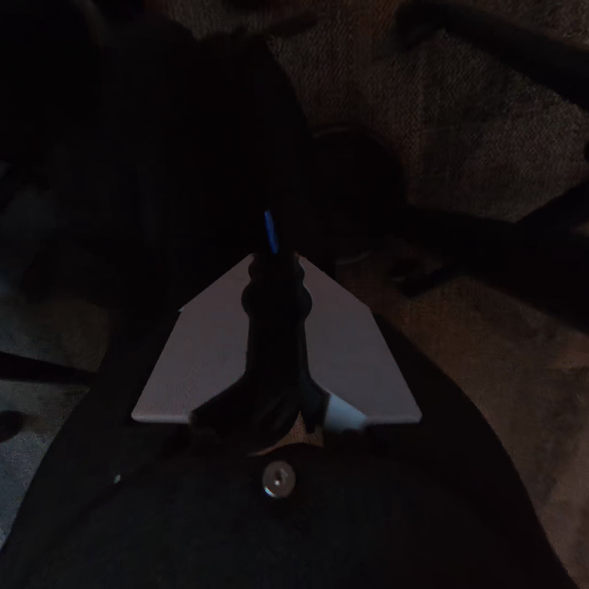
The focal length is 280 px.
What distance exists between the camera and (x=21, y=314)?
58.4cm

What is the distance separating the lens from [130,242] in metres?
0.132

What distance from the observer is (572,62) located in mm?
299

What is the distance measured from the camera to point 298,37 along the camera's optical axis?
0.422 m

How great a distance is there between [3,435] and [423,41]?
1.216 meters

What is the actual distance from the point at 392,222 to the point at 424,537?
0.630 feet

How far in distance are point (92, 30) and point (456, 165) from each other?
62.3cm

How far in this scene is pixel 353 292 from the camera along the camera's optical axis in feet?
2.002

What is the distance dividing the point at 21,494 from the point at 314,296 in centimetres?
126.2

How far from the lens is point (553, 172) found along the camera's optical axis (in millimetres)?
512

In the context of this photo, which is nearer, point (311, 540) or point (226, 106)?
point (311, 540)

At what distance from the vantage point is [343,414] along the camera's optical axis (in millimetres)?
68

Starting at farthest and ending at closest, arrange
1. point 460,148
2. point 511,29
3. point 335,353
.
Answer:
point 460,148
point 511,29
point 335,353

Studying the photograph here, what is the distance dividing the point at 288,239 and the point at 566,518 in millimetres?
1276

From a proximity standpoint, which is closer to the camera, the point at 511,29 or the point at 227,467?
the point at 227,467

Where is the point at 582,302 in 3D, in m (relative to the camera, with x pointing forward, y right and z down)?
(0.092, 0.088, 0.002)

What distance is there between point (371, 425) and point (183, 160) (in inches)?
5.30

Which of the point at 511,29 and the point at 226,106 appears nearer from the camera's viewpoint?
the point at 226,106

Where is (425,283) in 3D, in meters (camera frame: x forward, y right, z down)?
(0.532, 0.240, -0.023)

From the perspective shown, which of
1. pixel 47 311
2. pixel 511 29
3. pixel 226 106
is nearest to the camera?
pixel 226 106

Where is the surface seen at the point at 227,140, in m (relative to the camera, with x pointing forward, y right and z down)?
(0.138, -0.034, -0.079)

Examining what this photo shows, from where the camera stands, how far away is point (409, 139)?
0.484m

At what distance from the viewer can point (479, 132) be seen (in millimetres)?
484
